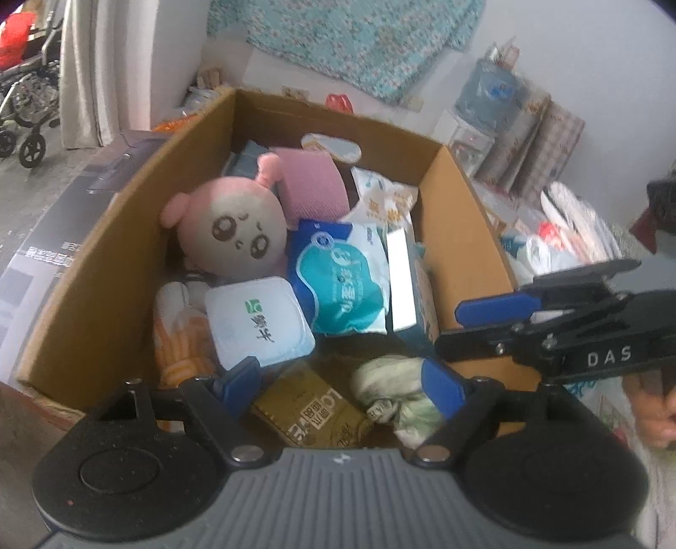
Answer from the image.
### To guard the teal wipes pack against a sideways collision with the pink plush doll, on which side of the teal wipes pack should a bumper go, left or right?
Left.

### Splitting the image down the middle and listing items per half, on which half's list, right or left, does the pink plush doll not appear?
Right.

### To centre the cardboard box at (461, 220) in the photo, should the camera be panned right or left?
Right.

